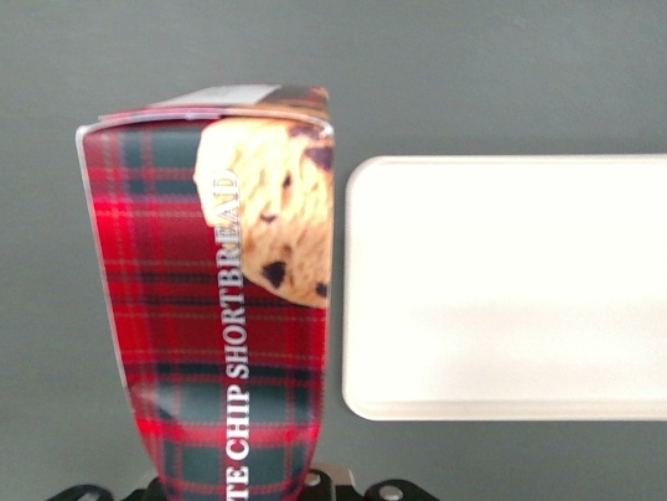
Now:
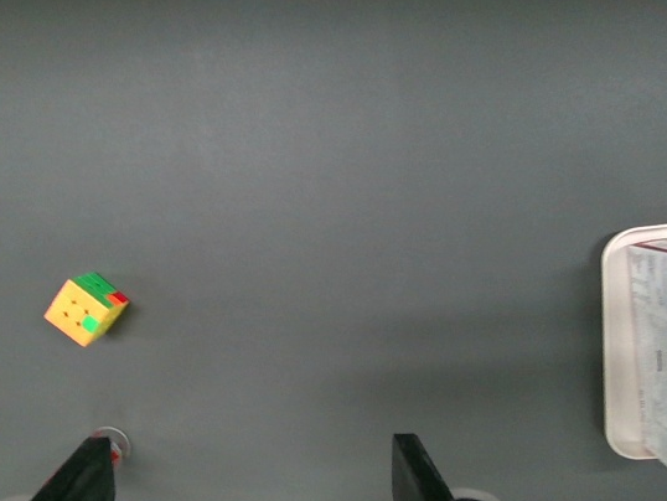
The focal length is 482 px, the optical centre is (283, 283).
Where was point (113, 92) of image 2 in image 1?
out of view
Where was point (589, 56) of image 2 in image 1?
out of view
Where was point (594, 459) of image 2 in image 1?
[344, 423]
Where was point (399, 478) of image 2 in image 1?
on the gripper
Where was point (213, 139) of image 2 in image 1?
out of view
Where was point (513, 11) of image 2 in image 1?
out of view
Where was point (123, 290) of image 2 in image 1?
out of view
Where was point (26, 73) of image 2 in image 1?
out of view
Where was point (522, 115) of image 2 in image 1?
[291, 8]
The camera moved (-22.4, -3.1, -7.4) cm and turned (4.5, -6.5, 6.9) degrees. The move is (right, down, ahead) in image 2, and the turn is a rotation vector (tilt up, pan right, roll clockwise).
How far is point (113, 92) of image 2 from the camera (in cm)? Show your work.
Match in image 1: out of view, so can't triangulate
Depth ≈ 54.3 cm
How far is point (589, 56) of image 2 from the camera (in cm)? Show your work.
Match in image 1: out of view, so can't triangulate
Depth ≈ 48.8 cm
